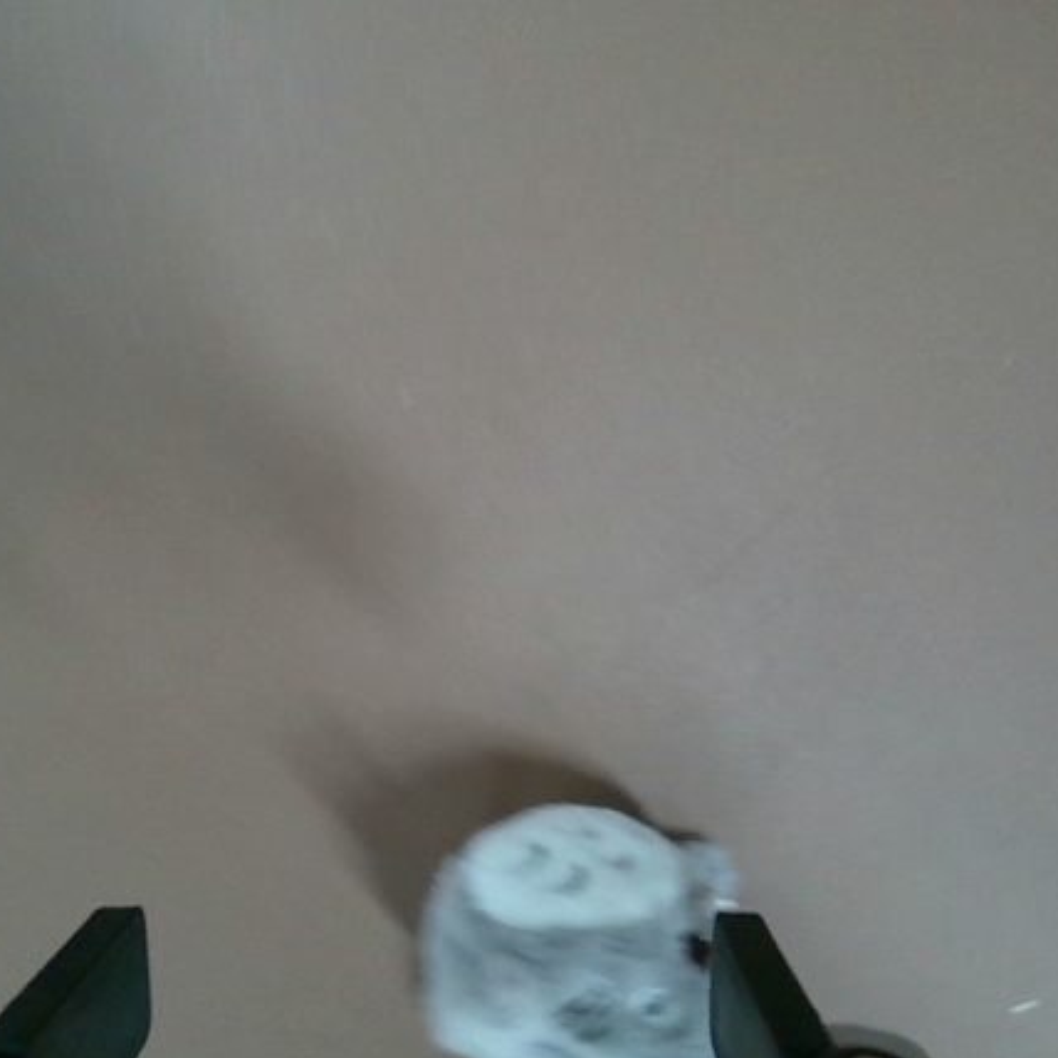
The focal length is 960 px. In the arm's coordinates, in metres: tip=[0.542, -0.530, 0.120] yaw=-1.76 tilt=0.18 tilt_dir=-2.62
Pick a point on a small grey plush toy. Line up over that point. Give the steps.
Small grey plush toy: at (567, 915)
Spot straight below the gripper: (404, 723)
Offset right in the picture ≈ 0.038 m
Offset up in the picture ≈ -0.033 m
Picture right, in the arm's axes = (cos(yaw), sin(yaw)) = (cos(-1.76), sin(-1.76)) = (-0.188, -0.982)
Picture up, in the arm's axes = (-sin(yaw), cos(yaw)) = (0.982, -0.188)
Move = offset right × picture right + offset up × picture up = 0.038 × (-0.188, -0.982) + (-0.033) × (0.982, -0.188) = (-0.040, -0.031) m
Goal = tip + move = (0.542, -0.530) + (-0.040, -0.031) = (0.502, -0.561) m
Length of the move = √((-0.040)² + (-0.031)²) = 0.051 m
Lined up before the move (within 0.02 m)? 0.051 ≥ 0.02, so no
